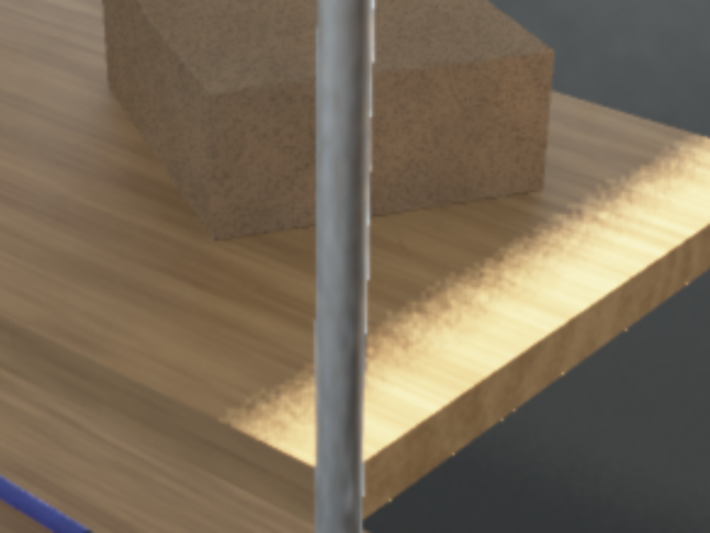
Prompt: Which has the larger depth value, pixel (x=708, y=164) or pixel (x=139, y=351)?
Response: Pixel (x=708, y=164).

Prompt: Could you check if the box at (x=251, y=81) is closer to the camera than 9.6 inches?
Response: No.

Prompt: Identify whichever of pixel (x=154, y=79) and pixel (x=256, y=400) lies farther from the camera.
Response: Pixel (x=154, y=79).

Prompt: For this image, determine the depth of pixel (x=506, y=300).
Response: 17.8 inches.

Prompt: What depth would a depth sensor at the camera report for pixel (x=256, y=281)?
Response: 18.1 inches.

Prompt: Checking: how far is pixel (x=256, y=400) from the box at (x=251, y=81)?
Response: 4.0 inches.

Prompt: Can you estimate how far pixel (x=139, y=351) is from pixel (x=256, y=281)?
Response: 1.9 inches.

